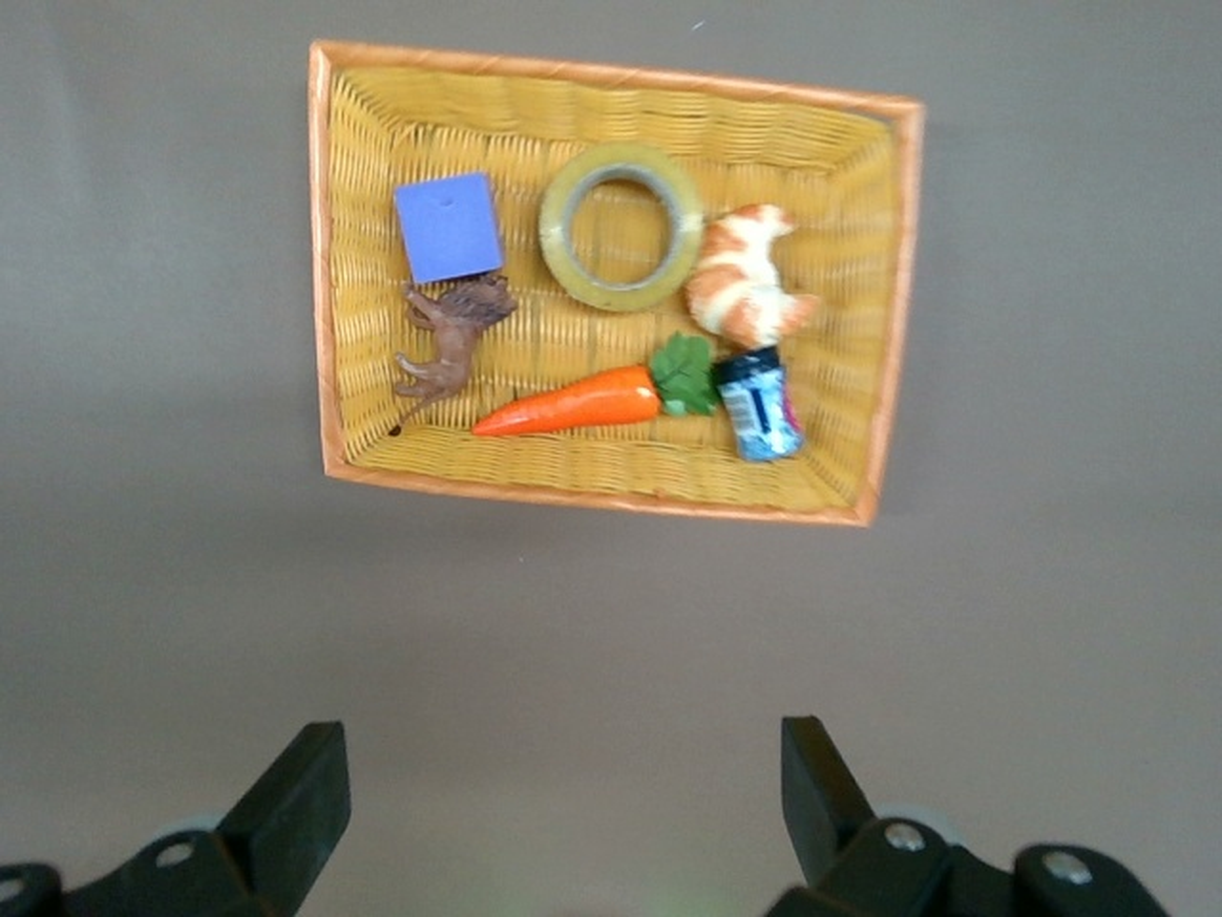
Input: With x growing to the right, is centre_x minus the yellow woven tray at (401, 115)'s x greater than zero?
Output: yes
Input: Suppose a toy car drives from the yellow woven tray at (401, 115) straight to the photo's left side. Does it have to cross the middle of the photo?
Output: no
